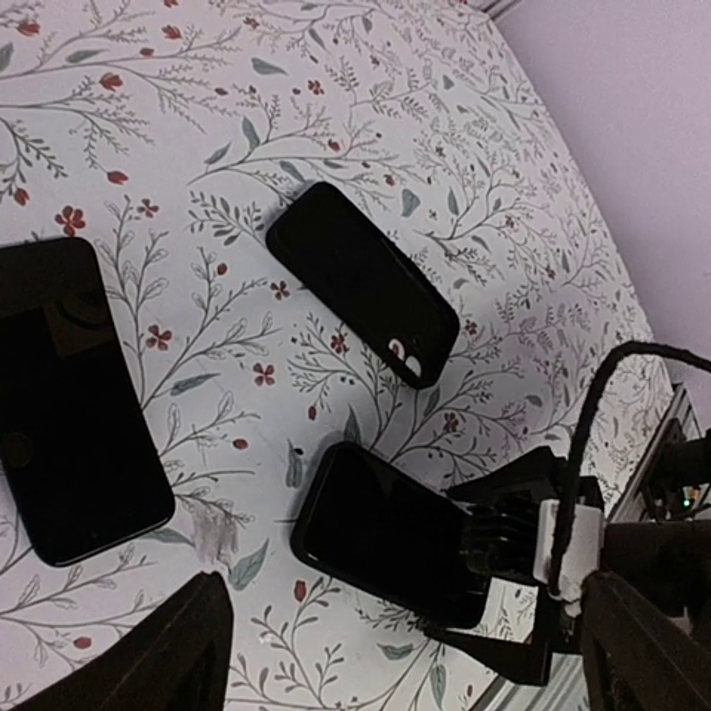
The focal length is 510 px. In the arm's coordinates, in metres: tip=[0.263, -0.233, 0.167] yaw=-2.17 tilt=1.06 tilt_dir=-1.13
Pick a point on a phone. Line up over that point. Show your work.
Phone: pixel (80, 465)
Where the gripper would land: (173, 564)
Error right in the picture ~ -0.050 m
Error up in the picture ~ 0.038 m
Picture right, in the arm's axes = (cos(yaw), sin(yaw)) = (cos(-2.17), sin(-2.17)) = (-0.564, -0.826)
Picture up, in the arm's axes = (-sin(yaw), cos(yaw)) = (0.826, -0.564)
Move = error right * picture right + error up * picture up = -0.050 * (-0.564, -0.826) + 0.038 * (0.826, -0.564) = (0.060, 0.020) m
Target = tip + move = (0.263, -0.233) + (0.060, 0.020) = (0.323, -0.213) m
Distance to move = sqrt(0.060**2 + 0.020**2) = 0.063 m
Lined up to begin with (within 0.02 m)? 0.063 >= 0.02, so no
